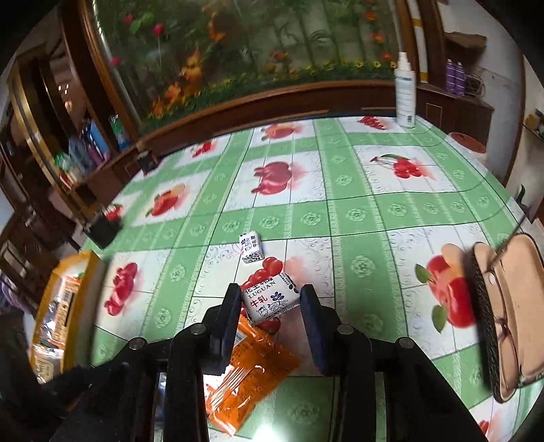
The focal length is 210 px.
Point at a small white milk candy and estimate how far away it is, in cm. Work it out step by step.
Pixel: (250, 243)
Edge pixels: (240, 249), (260, 244)
Apparent size = √((260 − 240)² + (249 − 244)²) = 21 px
True size ≈ 2.1 cm
Distance from the camera = focal length × true size ÷ apparent size = 210 × 2.1 ÷ 21 = 21.0 cm
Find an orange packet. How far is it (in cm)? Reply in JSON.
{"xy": [259, 362], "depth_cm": 13.3}
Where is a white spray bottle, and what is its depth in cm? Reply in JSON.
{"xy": [407, 89], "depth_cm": 27.7}
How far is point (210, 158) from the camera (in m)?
0.430
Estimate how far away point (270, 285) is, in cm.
12.1
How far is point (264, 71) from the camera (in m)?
0.889
